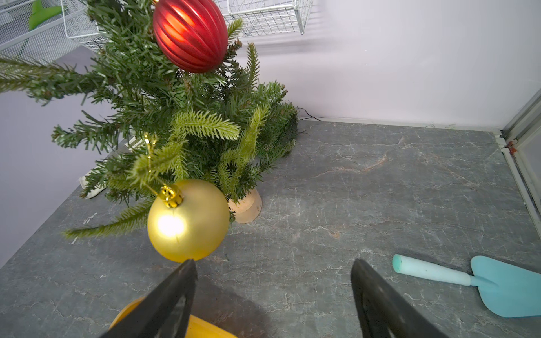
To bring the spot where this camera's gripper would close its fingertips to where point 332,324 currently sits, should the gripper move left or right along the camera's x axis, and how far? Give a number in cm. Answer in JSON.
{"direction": "right", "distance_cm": 9.3}

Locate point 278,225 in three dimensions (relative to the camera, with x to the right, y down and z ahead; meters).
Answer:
(0.014, 0.122, 0.404)

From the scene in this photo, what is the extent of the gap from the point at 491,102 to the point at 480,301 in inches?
14.29

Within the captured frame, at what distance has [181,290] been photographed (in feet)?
0.29

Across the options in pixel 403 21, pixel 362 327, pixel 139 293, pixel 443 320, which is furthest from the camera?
pixel 139 293

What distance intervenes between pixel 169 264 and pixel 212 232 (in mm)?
351

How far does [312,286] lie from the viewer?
0.33m

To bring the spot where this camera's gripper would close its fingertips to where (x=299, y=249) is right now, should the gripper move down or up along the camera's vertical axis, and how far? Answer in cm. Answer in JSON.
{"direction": "down", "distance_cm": 10.4}

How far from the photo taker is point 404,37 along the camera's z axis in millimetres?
367

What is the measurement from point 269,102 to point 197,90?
7.9 centimetres

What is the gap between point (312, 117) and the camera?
59.3 cm

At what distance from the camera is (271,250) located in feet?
1.23

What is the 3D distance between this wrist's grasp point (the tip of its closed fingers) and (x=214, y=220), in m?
0.06

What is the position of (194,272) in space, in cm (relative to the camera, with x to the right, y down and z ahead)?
(-4.1, 5.3, 10.0)

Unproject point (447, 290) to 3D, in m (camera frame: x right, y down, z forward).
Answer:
(0.270, 0.182, 0.292)

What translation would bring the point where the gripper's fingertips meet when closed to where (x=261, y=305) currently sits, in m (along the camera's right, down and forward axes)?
(-0.019, 0.177, 0.231)

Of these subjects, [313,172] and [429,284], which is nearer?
[429,284]

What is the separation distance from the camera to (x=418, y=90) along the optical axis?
1.404 ft

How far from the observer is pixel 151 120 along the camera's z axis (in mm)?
207

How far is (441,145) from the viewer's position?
44.5cm

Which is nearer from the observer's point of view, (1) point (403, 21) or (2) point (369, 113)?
(1) point (403, 21)

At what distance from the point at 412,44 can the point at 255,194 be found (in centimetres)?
41.9

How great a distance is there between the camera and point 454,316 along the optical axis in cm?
27.4

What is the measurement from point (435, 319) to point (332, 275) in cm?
14.7

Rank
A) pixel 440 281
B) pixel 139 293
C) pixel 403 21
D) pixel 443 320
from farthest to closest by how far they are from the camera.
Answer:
pixel 139 293
pixel 403 21
pixel 440 281
pixel 443 320

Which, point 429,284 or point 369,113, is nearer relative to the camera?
point 429,284

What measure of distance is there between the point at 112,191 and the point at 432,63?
0.56 m
